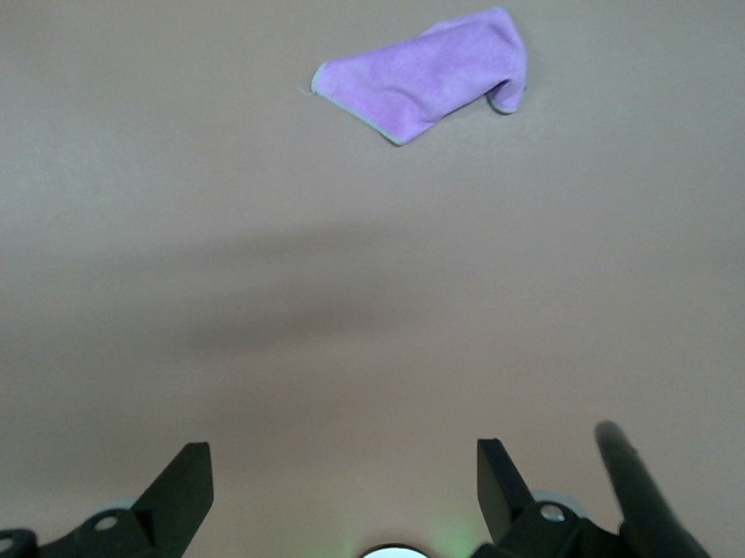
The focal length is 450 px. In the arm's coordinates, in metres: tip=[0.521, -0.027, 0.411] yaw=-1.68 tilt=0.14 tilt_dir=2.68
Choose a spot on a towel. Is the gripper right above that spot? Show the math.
Towel: pixel (402, 86)
Where the gripper would land: (378, 248)
Gap right in the picture ≈ 0.029 m
Gap up in the picture ≈ 0.187 m
Picture right, in the arm's axes = (cos(yaw), sin(yaw)) = (cos(-1.68), sin(-1.68)) = (-0.109, -0.994)
Picture up, in the arm's axes = (-sin(yaw), cos(yaw)) = (0.994, -0.109)
Move = gap right × picture right + gap up × picture up = 0.029 × (-0.109, -0.994) + 0.187 × (0.994, -0.109) = (0.183, -0.049) m
New position = tip + move = (0.521, -0.027) + (0.183, -0.049) = (0.704, -0.076) m
Distance to move = √(0.183² + (-0.049)²) = 0.189 m
Lined up (within 0.02 m)? 0.189 ≥ 0.02, so no
